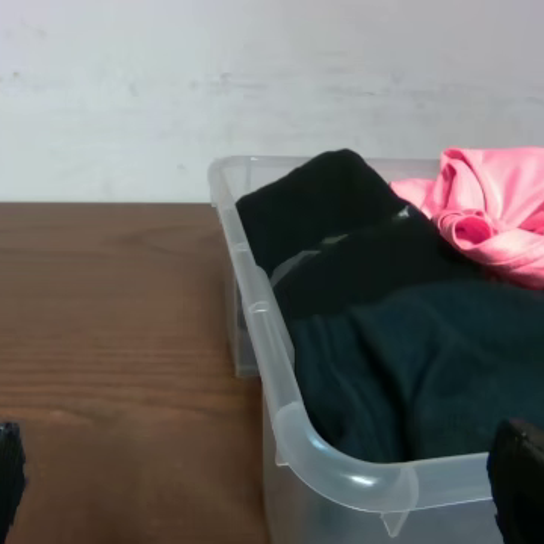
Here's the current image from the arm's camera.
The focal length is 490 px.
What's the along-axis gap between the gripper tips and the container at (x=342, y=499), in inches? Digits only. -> 1.0
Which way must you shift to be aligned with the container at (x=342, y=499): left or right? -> right
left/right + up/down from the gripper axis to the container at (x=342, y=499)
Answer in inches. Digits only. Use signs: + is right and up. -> (1.1, -1.8)
